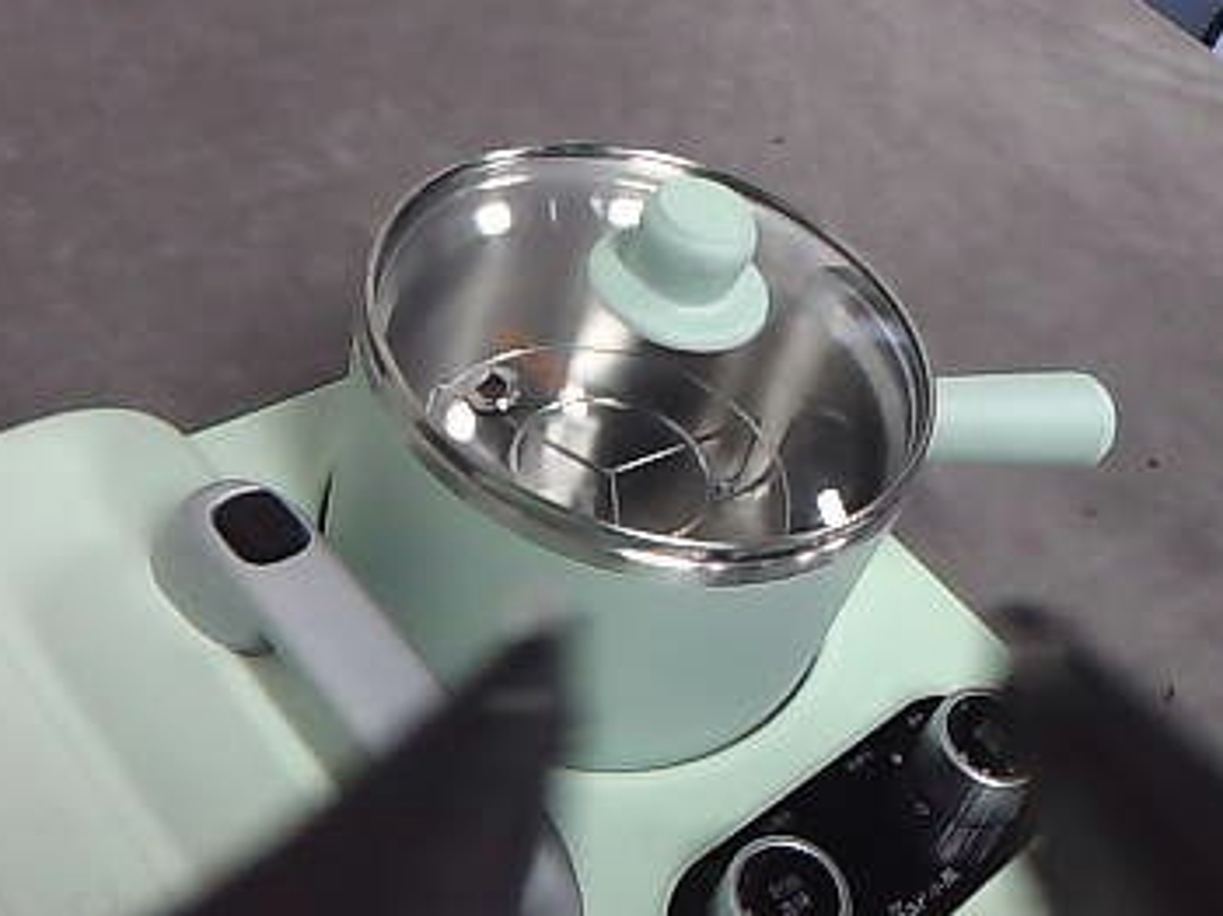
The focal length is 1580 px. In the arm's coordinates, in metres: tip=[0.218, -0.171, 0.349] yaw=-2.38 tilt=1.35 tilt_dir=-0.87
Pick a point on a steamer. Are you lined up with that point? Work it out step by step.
Steamer: at (641, 386)
Spot straight below the gripper: below the image
Error right in the image ≈ 0.002 m
Error up in the image ≈ 0.245 m
Image right, in the arm's axes = (cos(yaw), sin(yaw)) = (cos(-2.38), sin(-2.38)) = (-0.724, -0.690)
Image up, in the arm's axes = (-sin(yaw), cos(yaw)) = (0.690, -0.724)
Move = error right * image right + error up * image up = 0.002 * (-0.724, -0.690) + 0.245 * (0.690, -0.724) = (0.168, -0.179) m
Target = tip + move = (0.218, -0.171) + (0.168, -0.179) = (0.386, -0.350) m
Distance to move = sqrt(0.168^2 + (-0.179)^2) = 0.245 m
Lined up (within 0.02 m)? 0.245 >= 0.02, so no
